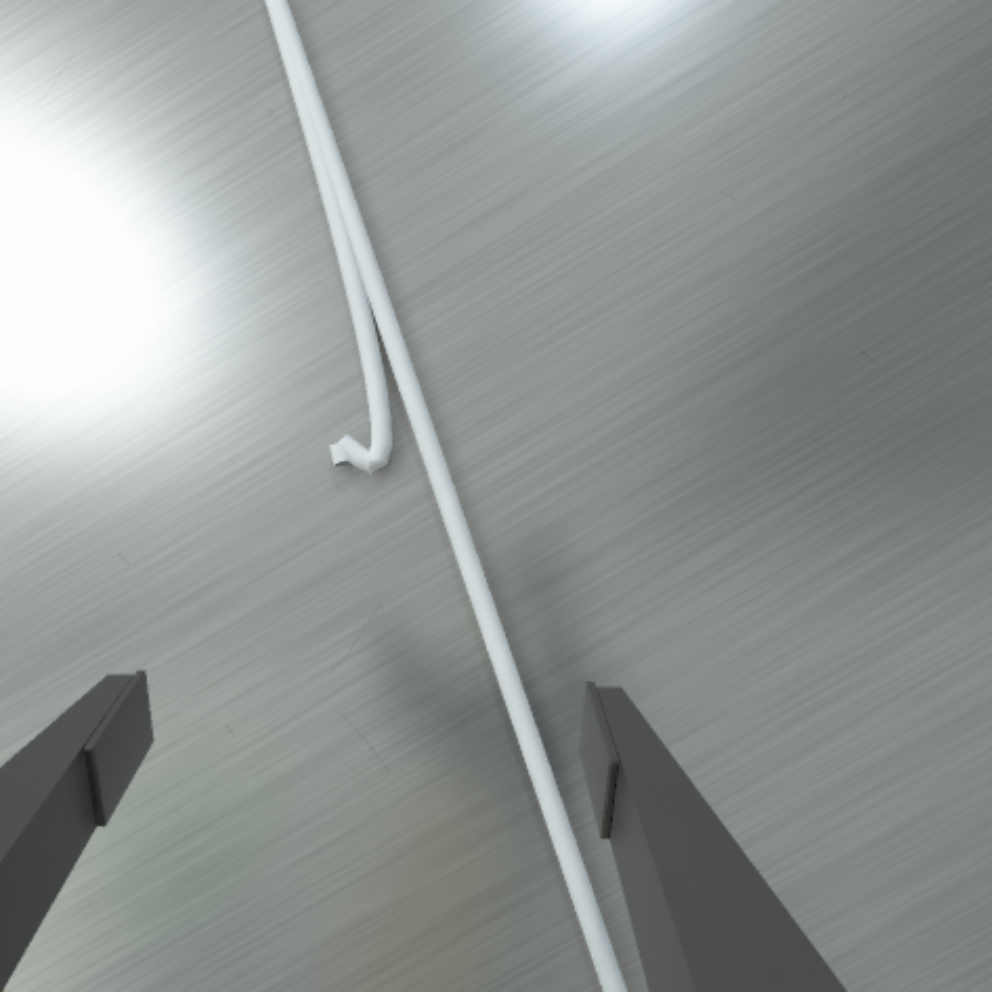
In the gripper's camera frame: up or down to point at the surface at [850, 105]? up
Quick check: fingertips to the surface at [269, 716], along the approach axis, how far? around 7.6 cm
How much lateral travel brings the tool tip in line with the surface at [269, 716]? left 3.6 cm
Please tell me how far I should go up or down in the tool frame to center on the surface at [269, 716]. down 5.6 cm
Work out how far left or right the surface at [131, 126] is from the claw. left 8.3 cm
